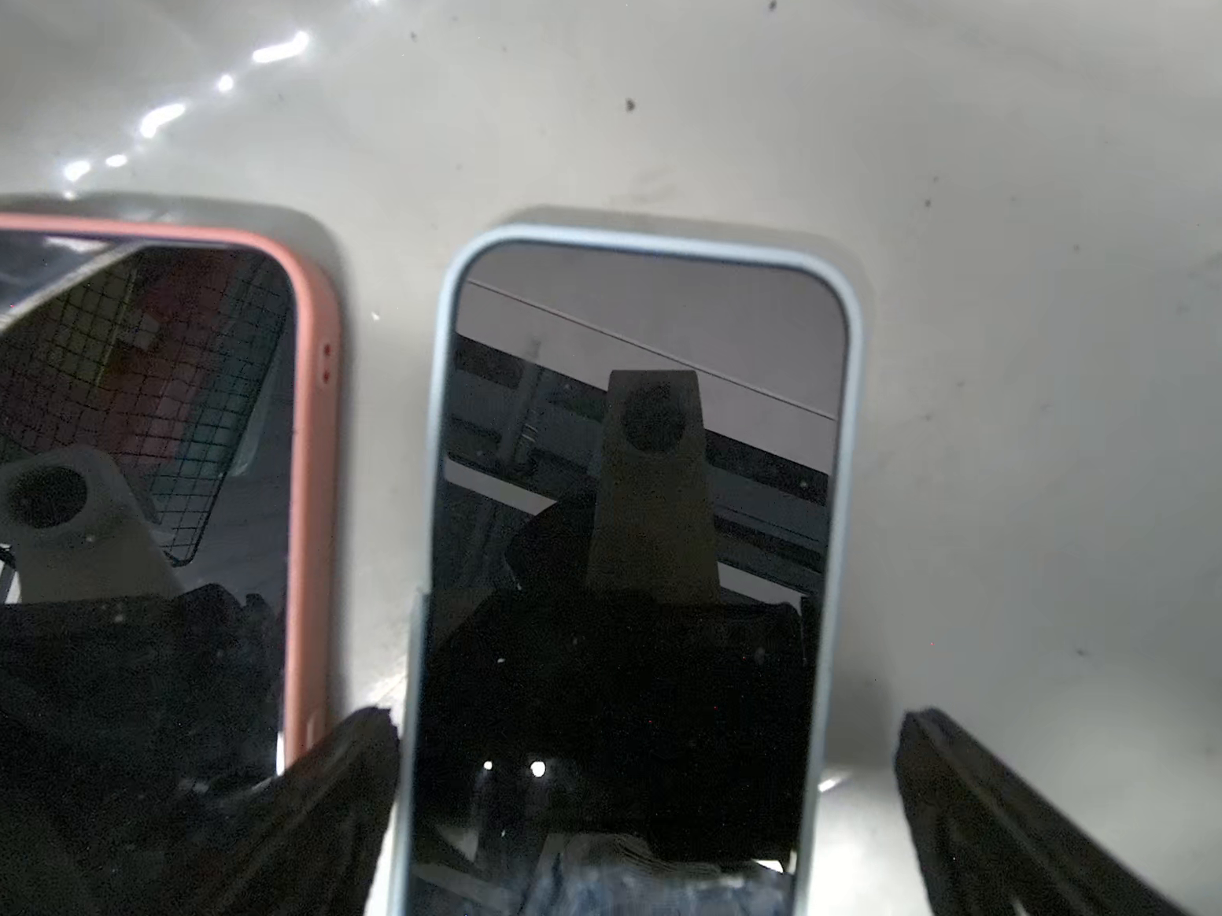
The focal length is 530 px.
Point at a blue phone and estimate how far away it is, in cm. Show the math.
Location: (641, 463)
Edges: (429, 566), (834, 599)
Size in the image = √((834 − 429)² + (599 − 566)²) = 406 px
Actual size ≈ 7.6 cm
Distance = focal length × actual size / size in the image = 530 × 7.6 / 406 = 9.9 cm
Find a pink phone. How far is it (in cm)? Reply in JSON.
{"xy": [125, 381], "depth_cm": 9.7}
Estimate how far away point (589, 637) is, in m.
0.098
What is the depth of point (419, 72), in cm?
9.5
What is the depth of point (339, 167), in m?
0.096
